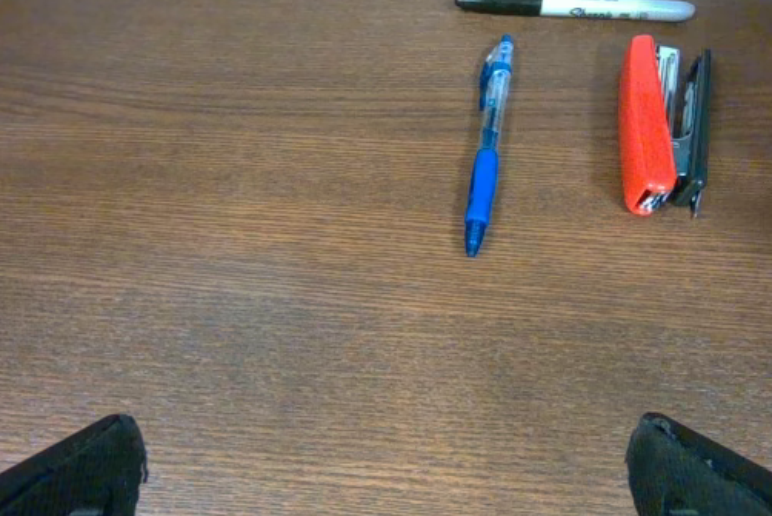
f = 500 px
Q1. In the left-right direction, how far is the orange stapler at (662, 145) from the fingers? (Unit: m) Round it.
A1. Right by 0.12 m.

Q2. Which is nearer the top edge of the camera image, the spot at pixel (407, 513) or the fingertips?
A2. The fingertips.

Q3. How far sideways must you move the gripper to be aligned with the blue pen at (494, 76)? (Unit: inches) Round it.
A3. Right by 2 in.

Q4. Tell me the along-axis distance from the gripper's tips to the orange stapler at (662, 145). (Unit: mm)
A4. 154 mm.

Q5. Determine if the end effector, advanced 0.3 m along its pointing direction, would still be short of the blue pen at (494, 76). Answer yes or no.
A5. No.

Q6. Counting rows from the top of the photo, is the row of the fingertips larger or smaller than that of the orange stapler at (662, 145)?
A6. Larger.

